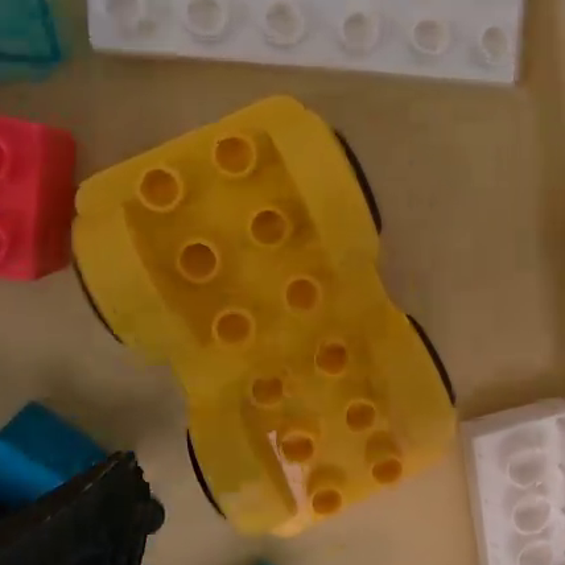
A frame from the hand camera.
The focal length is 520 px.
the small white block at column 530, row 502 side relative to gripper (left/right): right
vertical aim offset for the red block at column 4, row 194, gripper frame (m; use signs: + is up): 0.046
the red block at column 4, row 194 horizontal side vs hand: left
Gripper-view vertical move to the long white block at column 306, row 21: up
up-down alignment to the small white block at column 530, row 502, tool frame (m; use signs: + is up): -0.049
